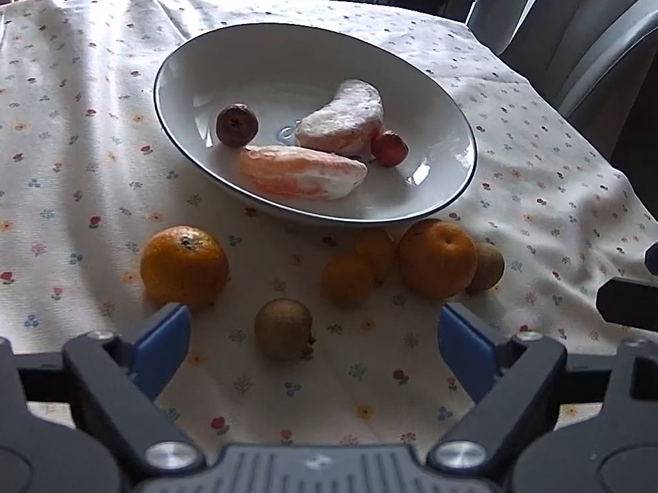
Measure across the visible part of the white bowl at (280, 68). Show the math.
True size ~ 20.2 cm
Edges: (154, 89), (475, 163)
Size in the image = sqrt((475 - 154)**2 + (163 - 89)**2) = 329 px
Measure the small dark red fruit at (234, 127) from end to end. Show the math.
True size ~ 2.7 cm
Edges: (221, 141), (252, 110)
Size in the image = sqrt((252 - 221)**2 + (141 - 110)**2) = 44 px
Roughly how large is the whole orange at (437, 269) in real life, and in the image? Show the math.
True size ~ 4.2 cm
Edges: (437, 219), (437, 299)
Size in the image = 299 - 219 = 80 px
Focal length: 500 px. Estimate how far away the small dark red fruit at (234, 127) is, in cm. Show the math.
Distance = focal length * true size / size in the image = 500 * 2.7 / 44 = 30.7 cm
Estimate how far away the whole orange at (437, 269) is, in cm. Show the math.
Distance = focal length * true size / size in the image = 500 * 4.2 / 80 = 26.2 cm
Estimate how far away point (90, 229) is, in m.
0.24
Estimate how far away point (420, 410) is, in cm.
21.2
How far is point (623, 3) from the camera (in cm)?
94.9
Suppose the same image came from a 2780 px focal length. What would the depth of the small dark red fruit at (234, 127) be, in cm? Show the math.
Distance = focal length * true size / size in the image = 2780 * 2.7 / 44 = 170.6 cm
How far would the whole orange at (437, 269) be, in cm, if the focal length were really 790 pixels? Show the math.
Distance = focal length * true size / size in the image = 790 * 4.2 / 80 = 41.5 cm
